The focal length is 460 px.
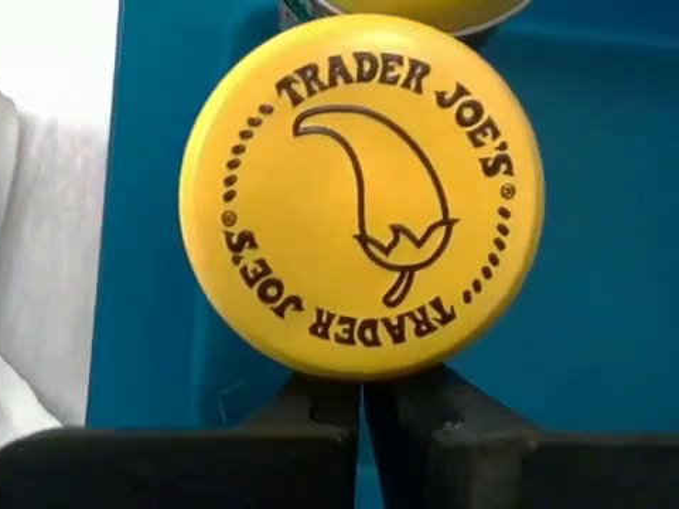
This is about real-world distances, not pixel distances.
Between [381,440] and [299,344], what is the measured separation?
0.099 ft

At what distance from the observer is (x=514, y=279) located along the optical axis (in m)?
0.072

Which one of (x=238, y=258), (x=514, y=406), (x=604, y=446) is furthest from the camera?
(x=514, y=406)

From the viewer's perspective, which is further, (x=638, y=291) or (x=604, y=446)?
(x=638, y=291)

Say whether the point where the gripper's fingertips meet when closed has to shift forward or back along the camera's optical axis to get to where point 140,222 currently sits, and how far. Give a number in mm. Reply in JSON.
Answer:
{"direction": "forward", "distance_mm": 22}

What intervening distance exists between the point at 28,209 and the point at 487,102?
16.7 centimetres

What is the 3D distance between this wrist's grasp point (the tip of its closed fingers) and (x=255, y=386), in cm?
7.4

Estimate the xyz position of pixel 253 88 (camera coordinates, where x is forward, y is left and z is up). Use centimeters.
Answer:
(6.8, 1.3, 2.5)

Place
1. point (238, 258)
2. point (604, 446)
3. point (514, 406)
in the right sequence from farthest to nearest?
point (514, 406)
point (238, 258)
point (604, 446)

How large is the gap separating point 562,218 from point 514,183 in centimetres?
12.0

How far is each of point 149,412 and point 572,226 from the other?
16.4 cm

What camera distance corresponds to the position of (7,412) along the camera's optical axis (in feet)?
0.534

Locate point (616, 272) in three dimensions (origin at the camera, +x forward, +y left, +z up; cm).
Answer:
(17.9, -10.6, -0.7)

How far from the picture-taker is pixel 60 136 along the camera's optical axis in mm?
165

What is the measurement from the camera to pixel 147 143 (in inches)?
5.06

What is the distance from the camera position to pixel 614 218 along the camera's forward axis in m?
0.178

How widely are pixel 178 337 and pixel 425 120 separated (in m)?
0.120

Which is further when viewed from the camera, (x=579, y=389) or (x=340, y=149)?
(x=579, y=389)

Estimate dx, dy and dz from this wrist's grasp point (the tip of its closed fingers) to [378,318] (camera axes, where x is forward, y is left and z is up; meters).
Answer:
(-0.041, 0.000, 0.010)

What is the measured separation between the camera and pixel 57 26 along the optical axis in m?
0.164

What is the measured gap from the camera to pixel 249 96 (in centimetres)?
6.8

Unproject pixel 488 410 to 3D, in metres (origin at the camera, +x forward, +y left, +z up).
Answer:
(0.063, -0.020, -0.021)

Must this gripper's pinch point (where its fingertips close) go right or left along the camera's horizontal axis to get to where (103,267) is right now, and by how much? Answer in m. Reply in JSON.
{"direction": "left", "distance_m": 0.068}

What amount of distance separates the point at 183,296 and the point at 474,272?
4.53 inches

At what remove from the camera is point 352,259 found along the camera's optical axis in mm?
69

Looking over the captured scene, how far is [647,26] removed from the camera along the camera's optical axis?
173 mm

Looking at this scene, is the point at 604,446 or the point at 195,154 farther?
the point at 195,154
